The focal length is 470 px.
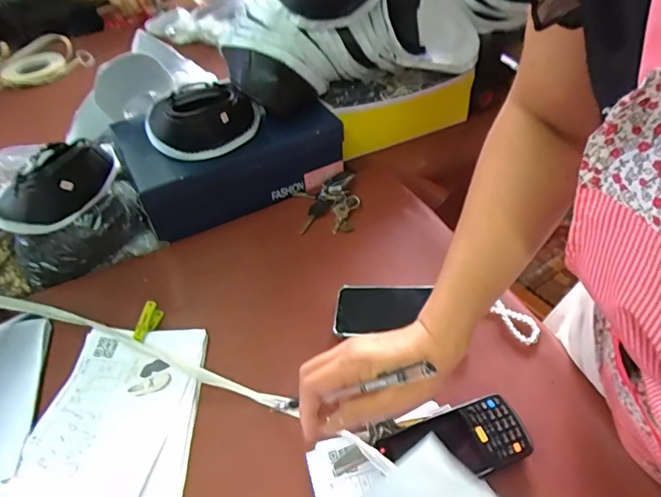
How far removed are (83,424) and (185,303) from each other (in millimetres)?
188

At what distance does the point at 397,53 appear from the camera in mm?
779

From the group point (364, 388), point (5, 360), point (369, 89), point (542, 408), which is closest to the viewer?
point (364, 388)

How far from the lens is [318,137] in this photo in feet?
2.399

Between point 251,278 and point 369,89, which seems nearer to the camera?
point 251,278

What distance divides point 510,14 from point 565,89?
73.3cm

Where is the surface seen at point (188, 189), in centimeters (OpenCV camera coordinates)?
(-20.3, -8.4, 67.4)

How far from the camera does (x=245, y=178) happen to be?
27.84 inches

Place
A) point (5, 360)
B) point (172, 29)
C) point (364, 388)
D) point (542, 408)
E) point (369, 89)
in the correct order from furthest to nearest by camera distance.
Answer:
point (172, 29) > point (369, 89) > point (5, 360) > point (542, 408) > point (364, 388)

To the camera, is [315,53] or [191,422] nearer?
[191,422]

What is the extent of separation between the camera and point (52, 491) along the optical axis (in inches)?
18.76

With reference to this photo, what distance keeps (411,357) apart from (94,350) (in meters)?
0.418

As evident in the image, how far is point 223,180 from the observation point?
690mm

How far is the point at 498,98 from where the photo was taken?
0.965 meters

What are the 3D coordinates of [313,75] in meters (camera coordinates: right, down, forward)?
(-0.026, -0.272, 0.745)

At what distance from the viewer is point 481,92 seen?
934 mm

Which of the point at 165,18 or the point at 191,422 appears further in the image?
the point at 165,18

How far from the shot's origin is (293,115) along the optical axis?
2.423 feet

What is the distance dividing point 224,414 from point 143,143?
427mm

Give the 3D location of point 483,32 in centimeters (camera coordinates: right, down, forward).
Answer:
(31.1, -43.6, 95.5)

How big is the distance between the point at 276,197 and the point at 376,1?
0.360 metres

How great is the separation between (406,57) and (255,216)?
360 mm

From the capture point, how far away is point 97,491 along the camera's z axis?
1.559 feet
